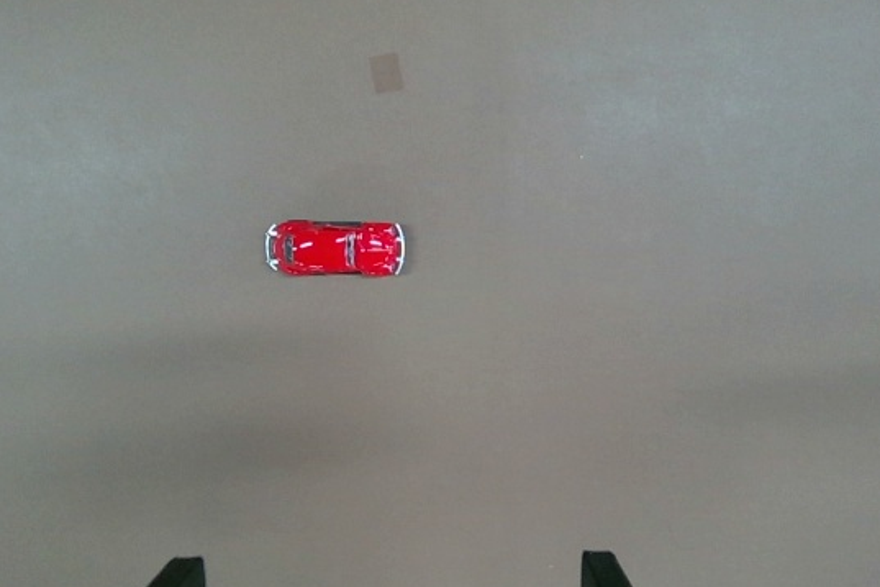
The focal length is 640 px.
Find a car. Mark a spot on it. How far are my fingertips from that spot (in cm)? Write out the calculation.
Where the fingertips would meet: at (397, 565), depth ≈ 16.4 cm
Car: at (303, 248), depth ≈ 51.5 cm
Forward = object depth - fingertip depth = 51.5 - 16.4 = 35.1 cm
Right of the fingertips ≈ -9.8 cm
Down from the fingertips ≈ -12.4 cm
Total distance = √(forward² + right² + down²) = √(35.1² + (-9.8)² + (-12.4)²) = 38.5 cm
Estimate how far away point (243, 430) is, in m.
0.58
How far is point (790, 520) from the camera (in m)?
0.59
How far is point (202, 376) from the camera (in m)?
0.57
